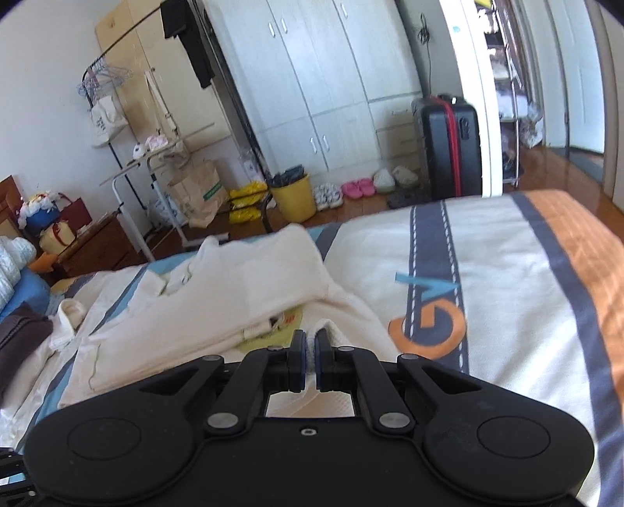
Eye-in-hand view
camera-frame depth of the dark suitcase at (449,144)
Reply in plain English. The z-distance from the camera to the dark suitcase at (449,144) is 857 mm.
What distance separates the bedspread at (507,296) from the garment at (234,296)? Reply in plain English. Going straight from the bedspread at (507,296) to the garment at (234,296) covers 332 mm.
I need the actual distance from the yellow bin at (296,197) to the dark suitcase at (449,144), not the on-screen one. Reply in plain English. The yellow bin at (296,197) and the dark suitcase at (449,144) sit about 831 mm from each other.
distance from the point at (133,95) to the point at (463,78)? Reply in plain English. The distance from the point at (133,95) to the point at (463,78) is 2068 mm.
